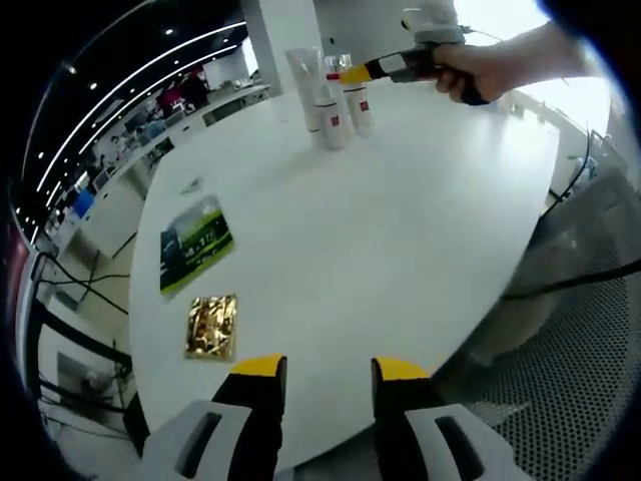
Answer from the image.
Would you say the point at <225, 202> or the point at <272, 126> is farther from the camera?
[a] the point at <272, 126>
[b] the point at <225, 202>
[a]
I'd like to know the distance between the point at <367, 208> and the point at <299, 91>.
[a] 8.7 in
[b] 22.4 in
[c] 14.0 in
[a]
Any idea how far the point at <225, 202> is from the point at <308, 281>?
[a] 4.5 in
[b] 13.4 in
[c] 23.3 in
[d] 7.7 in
[d]
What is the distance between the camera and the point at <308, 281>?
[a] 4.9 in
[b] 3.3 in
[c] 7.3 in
[c]
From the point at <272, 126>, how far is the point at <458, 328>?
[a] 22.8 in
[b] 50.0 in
[a]
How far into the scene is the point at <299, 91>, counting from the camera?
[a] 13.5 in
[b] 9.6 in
[b]
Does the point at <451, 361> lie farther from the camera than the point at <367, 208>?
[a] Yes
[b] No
[b]
